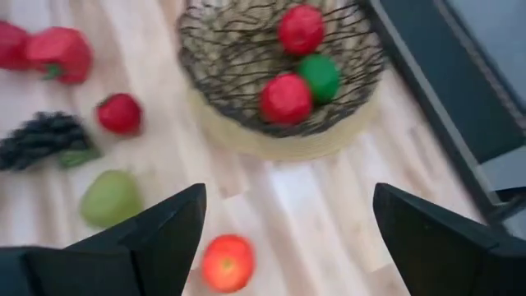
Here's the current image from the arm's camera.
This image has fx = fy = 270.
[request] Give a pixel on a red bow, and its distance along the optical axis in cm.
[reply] not in view
